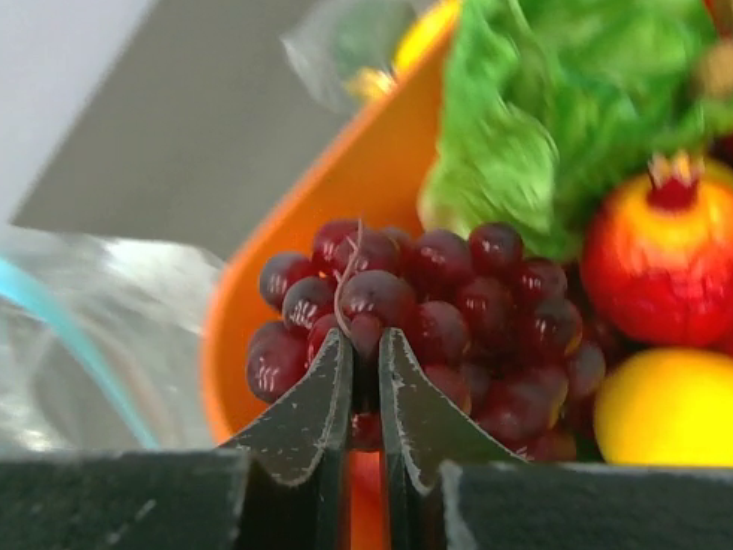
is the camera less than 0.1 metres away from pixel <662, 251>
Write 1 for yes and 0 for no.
0
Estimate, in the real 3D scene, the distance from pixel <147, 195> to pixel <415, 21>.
It's about 0.309 metres.
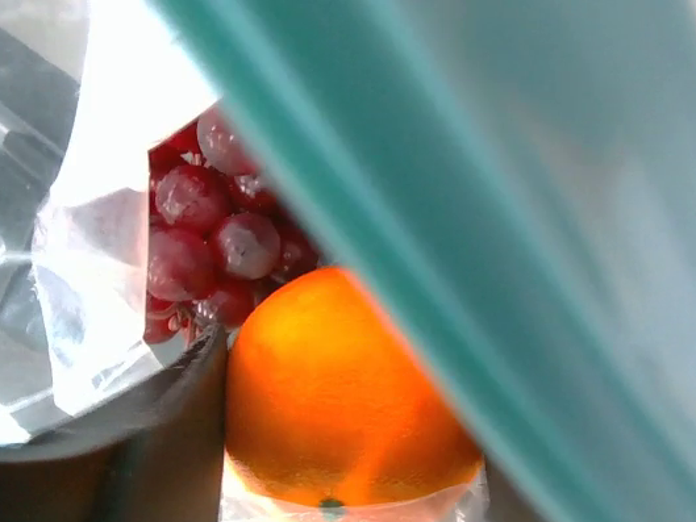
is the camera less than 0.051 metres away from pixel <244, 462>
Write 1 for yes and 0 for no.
0
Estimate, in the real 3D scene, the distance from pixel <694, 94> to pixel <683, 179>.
It's about 0.025 metres.
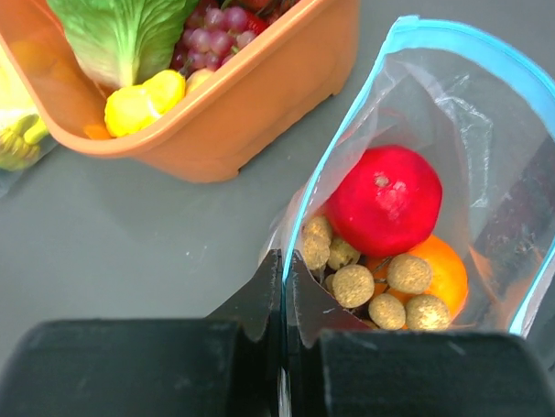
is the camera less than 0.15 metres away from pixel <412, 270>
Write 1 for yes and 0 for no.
0
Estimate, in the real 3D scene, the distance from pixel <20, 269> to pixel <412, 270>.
It's about 0.449 metres.
